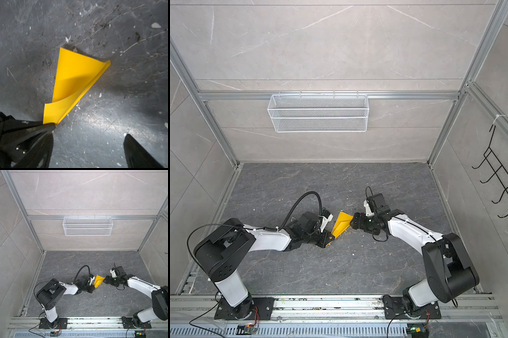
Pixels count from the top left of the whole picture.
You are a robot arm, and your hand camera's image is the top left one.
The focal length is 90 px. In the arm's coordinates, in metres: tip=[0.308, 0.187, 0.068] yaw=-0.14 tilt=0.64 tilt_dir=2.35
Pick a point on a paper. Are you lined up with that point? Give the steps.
Paper: pixel (76, 75)
Where the gripper would land, going straight down: (106, 116)
Offset right in the image ≈ -0.053 m
Offset up in the image ≈ 0.057 m
Image right, in the arm's axes = (cos(yaw), sin(yaw)) = (cos(-0.14), sin(-0.14)) = (0.990, -0.140)
Image up, in the arm's axes = (-sin(yaw), cos(yaw)) = (0.140, 0.990)
Move = offset right × image right + offset up × image up = -0.053 × (0.990, -0.140) + 0.057 × (0.140, 0.990) = (-0.044, 0.064) m
Goal = tip + move = (0.308, 0.187) + (-0.044, 0.064) = (0.264, 0.251) m
Length of the move = √((-0.044)² + 0.064²) = 0.078 m
Lined up (within 0.02 m)? 0.078 ≥ 0.02, so no
